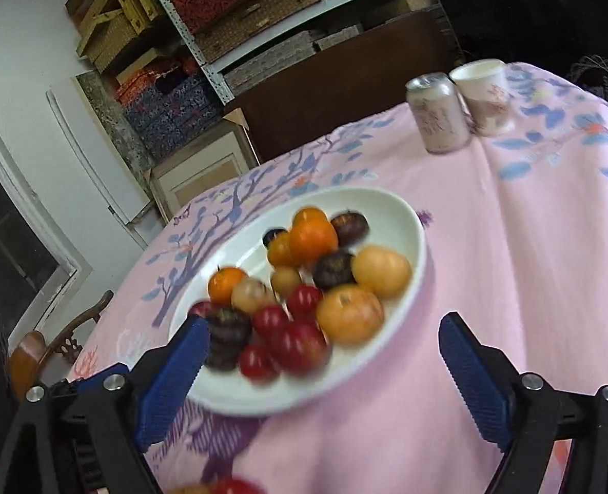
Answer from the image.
The surface at <354, 6> vs the surface at <375, 483>: is the first one farther from the camera?
yes
The surface at <147, 370> vs the surface at <81, 318>: is the first one farther from the camera?
no
The surface at <182, 183> vs the surface at <105, 363>: is the first one farther from the camera?
yes
What's the distance from my viewpoint to the surface at <181, 161>?
1.351 m
